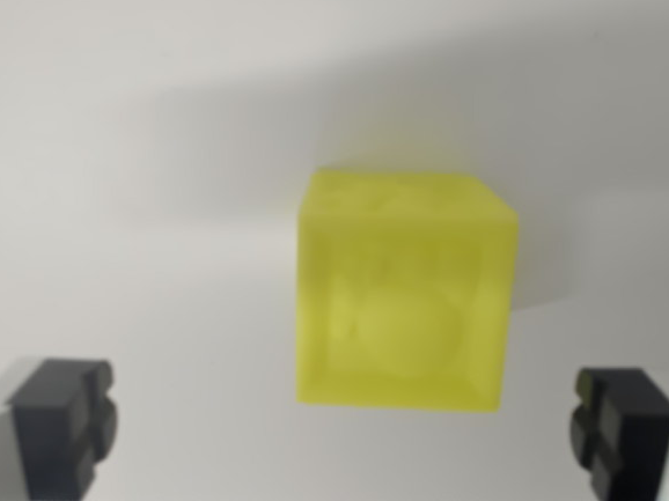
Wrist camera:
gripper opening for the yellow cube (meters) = 0.05
